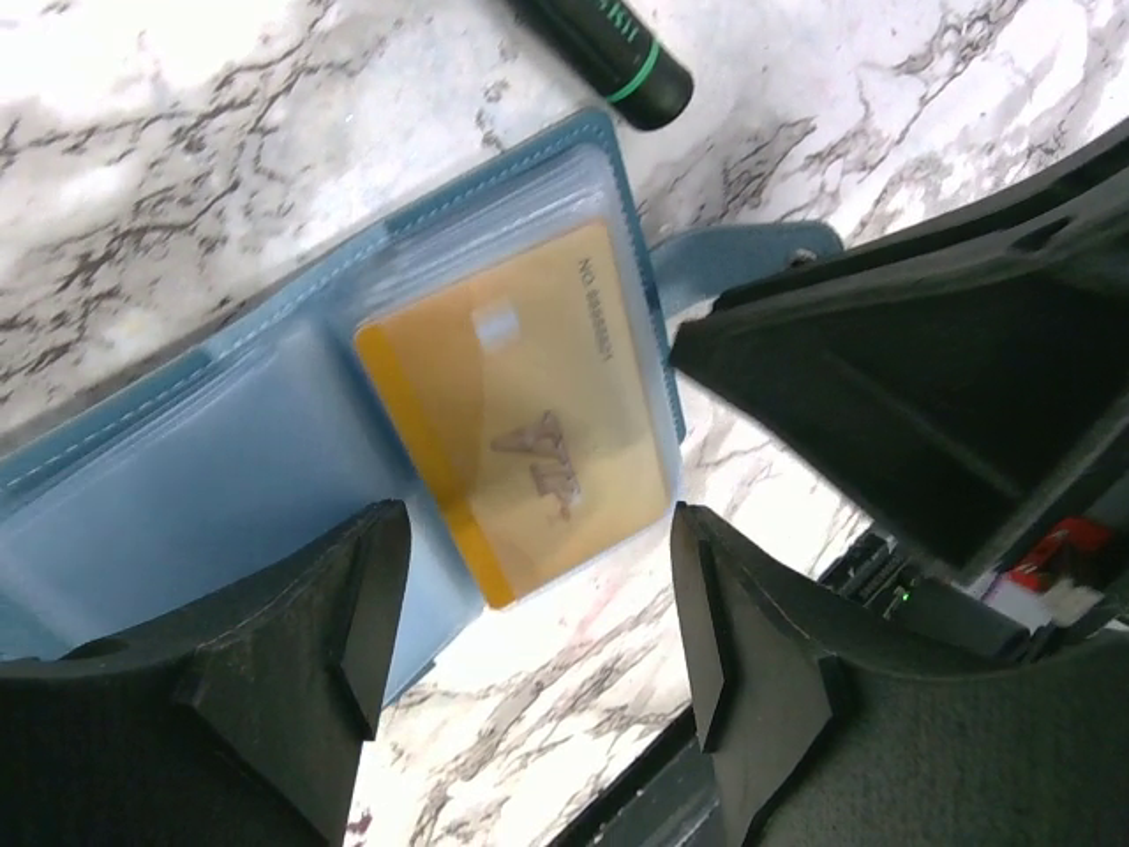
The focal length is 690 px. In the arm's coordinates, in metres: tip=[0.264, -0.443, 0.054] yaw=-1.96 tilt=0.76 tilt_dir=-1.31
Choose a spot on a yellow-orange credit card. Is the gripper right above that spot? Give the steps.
Yellow-orange credit card: at (507, 380)
Going straight down, the gripper lands at: (507, 495)
Error right in the image ≈ 0.000 m
Error up in the image ≈ 0.029 m
Image right, in the arm's axes = (cos(yaw), sin(yaw)) = (cos(-1.96), sin(-1.96)) = (-0.379, -0.925)
Image up, in the arm's axes = (-sin(yaw), cos(yaw)) = (0.925, -0.379)
Move = error right × image right + error up × image up = 0.000 × (-0.379, -0.925) + 0.029 × (0.925, -0.379) = (0.027, -0.011) m
Target = tip + move = (0.264, -0.443) + (0.027, -0.011) = (0.291, -0.454) m
Length of the move = √(0.027² + (-0.011)²) = 0.029 m
Lined up (within 0.02 m)? 0.029 ≥ 0.02, so no
